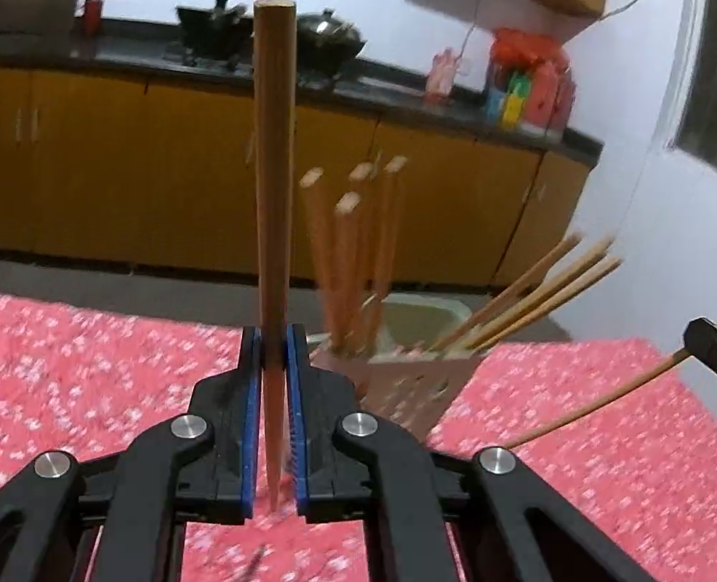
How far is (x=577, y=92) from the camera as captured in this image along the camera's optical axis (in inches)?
75.08

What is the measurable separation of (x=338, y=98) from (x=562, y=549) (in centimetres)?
141.2

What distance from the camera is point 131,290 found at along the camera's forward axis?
1367mm

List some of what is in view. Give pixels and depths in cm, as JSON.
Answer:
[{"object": "single wooden chopstick", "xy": [273, 164], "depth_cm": 8.2}, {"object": "perforated chopstick holder", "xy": [408, 383], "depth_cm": 30.9}]

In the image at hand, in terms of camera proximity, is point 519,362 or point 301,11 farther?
point 301,11

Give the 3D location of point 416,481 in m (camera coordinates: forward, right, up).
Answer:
(0.072, 0.011, -0.033)

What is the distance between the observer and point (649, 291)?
160.7 centimetres

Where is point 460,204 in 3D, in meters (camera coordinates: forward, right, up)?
(1.717, 0.414, 0.330)

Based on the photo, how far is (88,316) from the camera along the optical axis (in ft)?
1.30

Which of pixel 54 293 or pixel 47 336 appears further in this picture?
pixel 54 293

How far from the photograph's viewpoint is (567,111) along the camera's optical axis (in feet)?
6.26

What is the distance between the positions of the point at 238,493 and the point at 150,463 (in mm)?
16

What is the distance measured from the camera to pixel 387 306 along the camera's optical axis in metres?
0.34

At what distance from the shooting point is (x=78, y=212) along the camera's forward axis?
1.22 meters

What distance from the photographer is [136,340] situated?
400mm

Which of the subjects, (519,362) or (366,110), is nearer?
(519,362)

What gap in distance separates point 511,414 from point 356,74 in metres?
1.73

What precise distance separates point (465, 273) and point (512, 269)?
0.933ft
